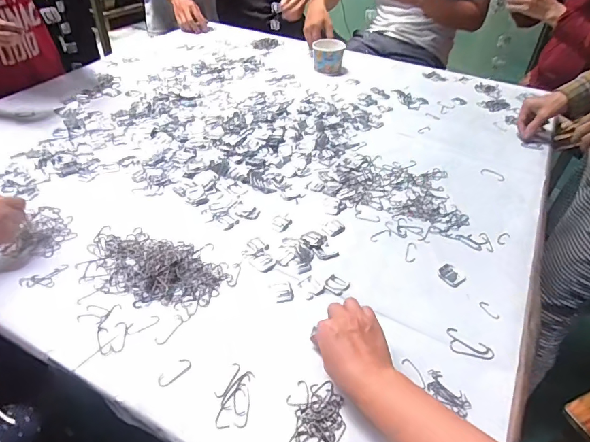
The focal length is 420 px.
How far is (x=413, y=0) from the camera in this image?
134.4 centimetres

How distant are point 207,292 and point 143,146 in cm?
44.0

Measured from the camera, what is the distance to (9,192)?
0.77 metres

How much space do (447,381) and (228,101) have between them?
2.686 ft

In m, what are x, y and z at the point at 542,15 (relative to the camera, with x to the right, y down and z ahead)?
(0.658, -0.546, 1.121)

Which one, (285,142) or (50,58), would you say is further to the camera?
(50,58)

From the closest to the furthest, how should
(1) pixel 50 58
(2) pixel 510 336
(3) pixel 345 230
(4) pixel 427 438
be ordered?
(4) pixel 427 438 < (2) pixel 510 336 < (3) pixel 345 230 < (1) pixel 50 58

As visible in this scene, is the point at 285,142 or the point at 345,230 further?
the point at 285,142

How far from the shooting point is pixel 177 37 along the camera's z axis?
1.49 m

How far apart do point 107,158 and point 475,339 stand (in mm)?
747

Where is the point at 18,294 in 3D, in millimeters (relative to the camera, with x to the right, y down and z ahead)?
(-380, 102, 581)

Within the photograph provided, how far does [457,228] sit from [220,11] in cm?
150.6

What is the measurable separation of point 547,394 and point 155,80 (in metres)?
1.50

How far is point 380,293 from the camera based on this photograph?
1.968 ft

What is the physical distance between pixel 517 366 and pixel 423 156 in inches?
19.47

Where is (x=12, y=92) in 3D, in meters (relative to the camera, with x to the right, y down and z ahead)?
(-0.759, -0.345, 1.133)

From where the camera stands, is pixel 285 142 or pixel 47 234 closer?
pixel 47 234

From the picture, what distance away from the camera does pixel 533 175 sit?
841 millimetres

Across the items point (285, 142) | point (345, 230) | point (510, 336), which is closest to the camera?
point (510, 336)

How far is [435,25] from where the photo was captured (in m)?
1.42

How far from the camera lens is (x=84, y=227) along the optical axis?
27.34 inches

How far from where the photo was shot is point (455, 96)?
1132 mm

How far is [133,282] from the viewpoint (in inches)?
23.51
